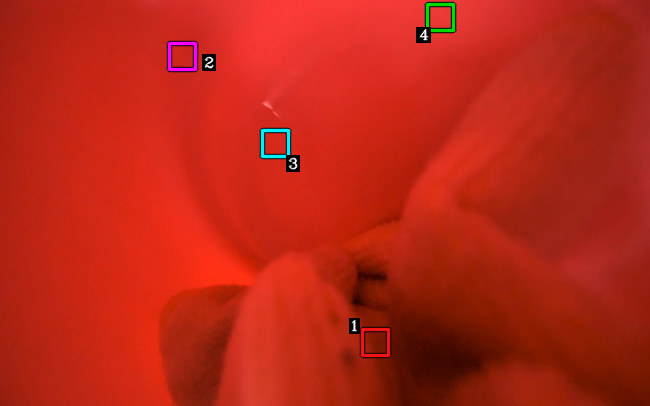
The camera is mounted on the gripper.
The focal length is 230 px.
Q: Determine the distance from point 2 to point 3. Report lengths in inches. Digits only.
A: 1.3
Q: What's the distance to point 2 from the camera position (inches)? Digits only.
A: 2.4
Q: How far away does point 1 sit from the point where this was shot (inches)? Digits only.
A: 3.0
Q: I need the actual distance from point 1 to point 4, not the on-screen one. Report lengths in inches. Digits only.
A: 3.4
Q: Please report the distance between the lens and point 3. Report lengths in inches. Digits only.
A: 2.9
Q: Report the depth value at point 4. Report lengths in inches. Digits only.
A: 2.0
